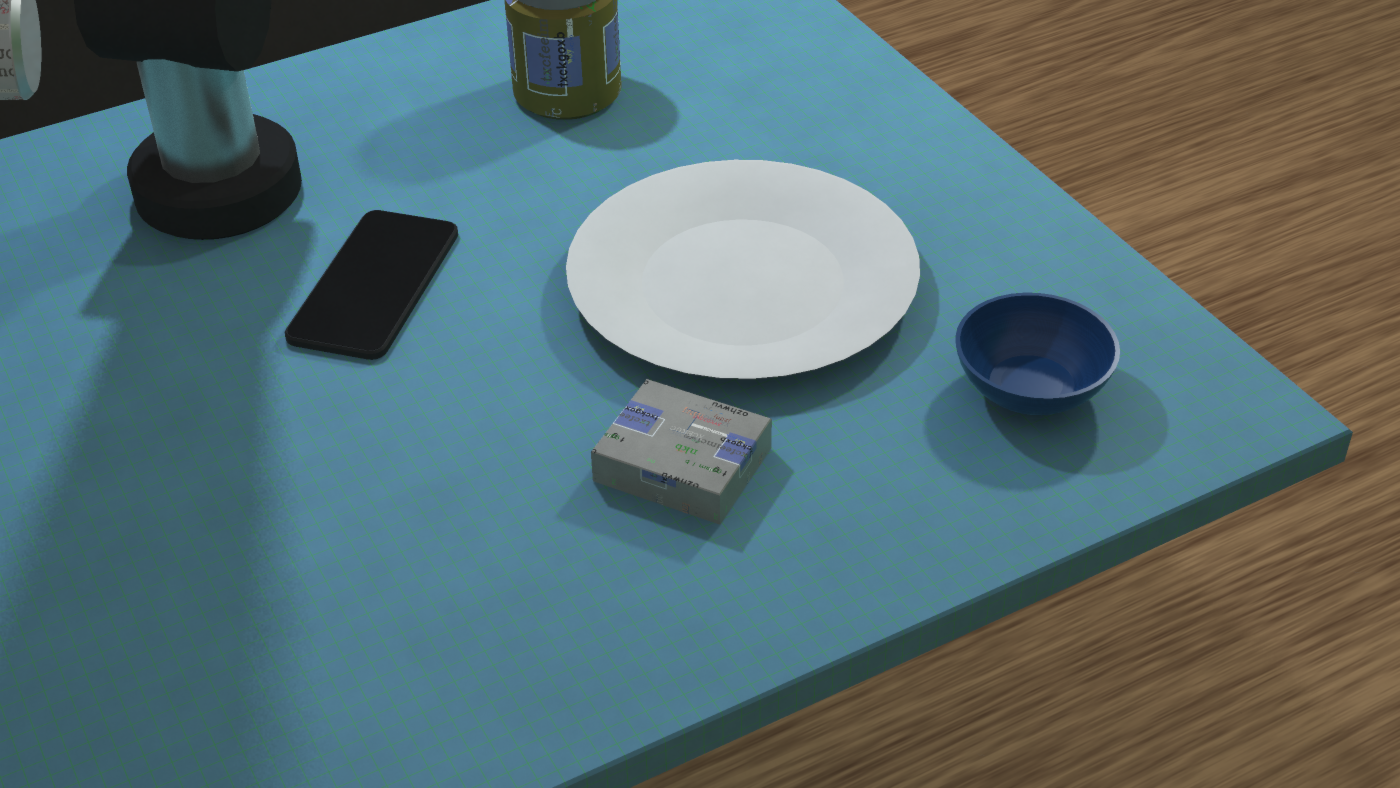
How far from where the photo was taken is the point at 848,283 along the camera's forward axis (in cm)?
132.4

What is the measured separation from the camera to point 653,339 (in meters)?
1.271

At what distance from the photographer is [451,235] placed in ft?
4.486

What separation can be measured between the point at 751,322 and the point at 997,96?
158.2 cm

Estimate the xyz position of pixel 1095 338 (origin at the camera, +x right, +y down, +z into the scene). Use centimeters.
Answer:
(26.1, -3.7, 124.4)

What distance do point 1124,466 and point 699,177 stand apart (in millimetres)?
398

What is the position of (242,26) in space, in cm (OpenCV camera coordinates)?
(-31.6, -25.4, 130.5)

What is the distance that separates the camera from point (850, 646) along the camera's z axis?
3.559ft

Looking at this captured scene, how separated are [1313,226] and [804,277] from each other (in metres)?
1.421

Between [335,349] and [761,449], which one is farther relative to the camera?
[335,349]

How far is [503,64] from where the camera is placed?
1.552 meters

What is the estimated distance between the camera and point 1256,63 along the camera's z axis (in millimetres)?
2832

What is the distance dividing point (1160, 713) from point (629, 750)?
3.403ft

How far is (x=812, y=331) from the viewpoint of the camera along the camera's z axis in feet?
4.218

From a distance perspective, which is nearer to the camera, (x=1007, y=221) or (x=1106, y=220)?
(x=1007, y=221)

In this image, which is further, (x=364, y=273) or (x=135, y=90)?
(x=135, y=90)

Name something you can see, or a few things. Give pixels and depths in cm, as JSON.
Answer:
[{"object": "phone", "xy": [372, 285], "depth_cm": 132.5}, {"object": "bowl", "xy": [1036, 352], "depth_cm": 126.6}]

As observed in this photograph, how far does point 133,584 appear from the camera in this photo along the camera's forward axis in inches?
44.42
